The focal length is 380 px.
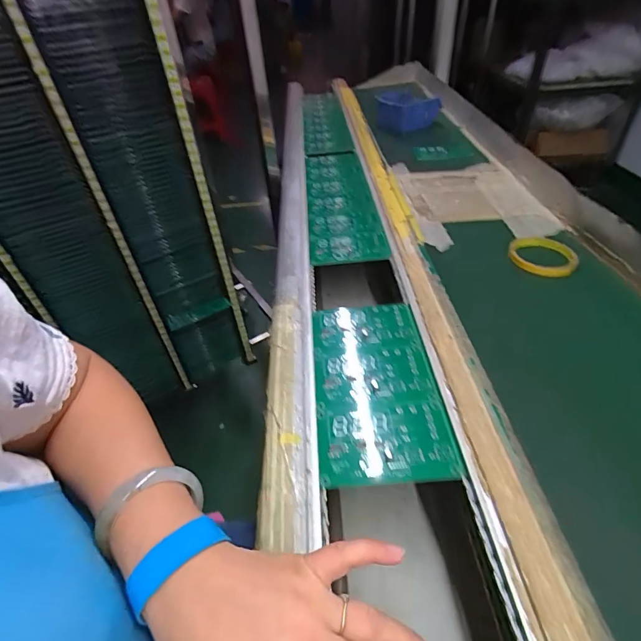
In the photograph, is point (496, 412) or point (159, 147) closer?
point (496, 412)

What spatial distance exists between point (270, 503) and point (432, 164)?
2.514 feet

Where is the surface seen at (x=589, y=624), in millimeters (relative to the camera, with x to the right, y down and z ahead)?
(164, 186, 235)

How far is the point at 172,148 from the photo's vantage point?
2.562 feet

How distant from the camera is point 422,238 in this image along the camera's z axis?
607 mm

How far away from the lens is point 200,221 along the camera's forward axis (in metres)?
0.88

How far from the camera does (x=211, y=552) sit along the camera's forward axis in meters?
0.23

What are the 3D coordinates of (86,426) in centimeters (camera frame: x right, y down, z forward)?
(-18.7, 8.5, 30.7)

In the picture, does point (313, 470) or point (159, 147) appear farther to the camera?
point (159, 147)

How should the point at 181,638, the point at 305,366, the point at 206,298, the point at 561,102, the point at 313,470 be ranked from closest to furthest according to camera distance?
the point at 181,638 → the point at 313,470 → the point at 305,366 → the point at 206,298 → the point at 561,102

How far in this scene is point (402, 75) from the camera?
1.35 metres

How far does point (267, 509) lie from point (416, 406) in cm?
16.7

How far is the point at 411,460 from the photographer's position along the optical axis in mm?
334

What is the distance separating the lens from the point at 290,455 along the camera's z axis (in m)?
0.33

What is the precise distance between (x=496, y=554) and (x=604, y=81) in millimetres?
2410

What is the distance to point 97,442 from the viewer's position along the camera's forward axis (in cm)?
30.5

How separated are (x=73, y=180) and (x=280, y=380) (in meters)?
0.61

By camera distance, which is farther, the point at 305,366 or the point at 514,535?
the point at 305,366

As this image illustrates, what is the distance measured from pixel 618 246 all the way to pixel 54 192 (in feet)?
3.06

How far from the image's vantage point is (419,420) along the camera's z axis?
1.190 ft

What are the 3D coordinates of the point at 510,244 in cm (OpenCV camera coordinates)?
(26.9, -10.7, 54.4)

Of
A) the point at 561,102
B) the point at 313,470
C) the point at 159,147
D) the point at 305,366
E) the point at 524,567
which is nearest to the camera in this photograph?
the point at 524,567

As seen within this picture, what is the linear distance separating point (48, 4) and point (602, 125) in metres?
2.51
